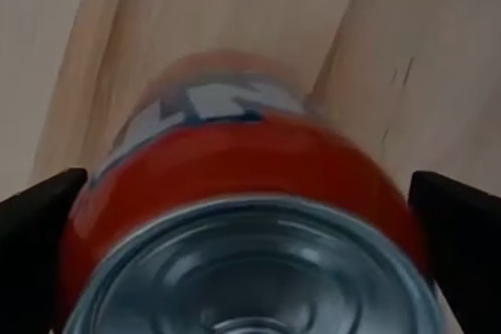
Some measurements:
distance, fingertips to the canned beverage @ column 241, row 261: 45 mm
